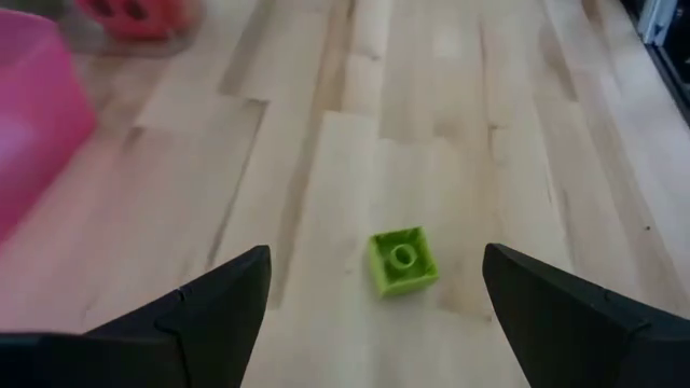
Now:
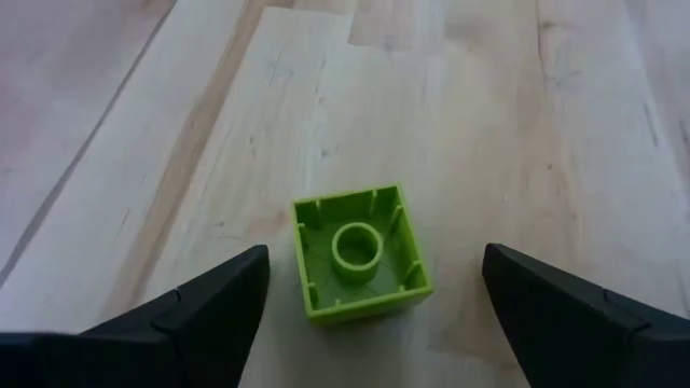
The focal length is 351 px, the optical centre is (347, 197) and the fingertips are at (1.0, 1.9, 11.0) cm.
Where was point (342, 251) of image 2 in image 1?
[393, 259]
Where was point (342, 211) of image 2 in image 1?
[394, 239]
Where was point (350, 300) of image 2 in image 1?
[402, 281]
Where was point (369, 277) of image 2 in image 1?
[407, 272]
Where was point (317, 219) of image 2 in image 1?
[381, 244]
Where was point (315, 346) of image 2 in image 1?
[377, 309]
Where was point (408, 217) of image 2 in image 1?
[425, 242]
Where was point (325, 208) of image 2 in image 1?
[385, 238]
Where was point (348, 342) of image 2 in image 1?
[396, 305]
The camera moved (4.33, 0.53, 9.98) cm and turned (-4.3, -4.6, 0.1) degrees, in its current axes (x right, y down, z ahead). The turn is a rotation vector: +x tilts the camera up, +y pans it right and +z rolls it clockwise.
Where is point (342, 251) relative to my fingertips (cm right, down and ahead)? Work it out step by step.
In image 1: (393, 259)
Lens distortion: small
Corrected for the turn = (393, 259) rotated by (4.3, 4.6, -0.1) degrees = (421, 233)
Parallax in x = 421 - 342 = 79 px
Pixels from centre = 421 - 347 = 74 px
Depth = (focal length * move right - pixels from centre * move ahead) / parallax = (351 * 4.33 - 74 * 9.98) / 79 = (1519.83 - 738.52) / 79 = 781.31 / 79 = 9.9 cm
Right of the camera = (x - centre x) * depth / focal length = (342 - 347) * 9.9 / 351 = -0.1 cm
Down from the camera = (y - centre y) * depth / focal length = (251 - 197) * 9.9 / 351 = 1.5 cm
Offset = (right, down, depth) - fingertips = (-0.1, 1.5, 9.9) - (1.0, 1.9, 11.0) = (-1.1, -0.4, -1.1) cm
Is that point where the fingertips would close? yes
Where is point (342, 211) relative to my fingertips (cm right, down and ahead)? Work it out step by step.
In image 1: (394, 239)
Lens distortion: small
Corrected for the turn = (394, 239) rotated by (4.3, 4.6, -0.1) degrees = (423, 213)
Parallax in x = 423 - 342 = 81 px
Pixels from centre = 423 - 347 = 76 px
Depth = (focal length * move right - pixels from centre * move ahead) / parallax = (351 * 4.33 - 76 * 9.98) / 81 = (1519.83 - 758.48) / 81 = 761.35 / 81 = 9.4 cm
Right of the camera = (x - centre x) * depth / focal length = (342 - 347) * 9.4 / 351 = -0.1 cm
Down from the camera = (y - centre y) * depth / focal length = (211 - 197) * 9.4 / 351 = 0.4 cm
Offset = (right, down, depth) - fingertips = (-0.1, 0.4, 9.4) - (1.0, 1.9, 11.0) = (-1.1, -1.5, -1.6) cm
Is that point where the fingertips would close? no
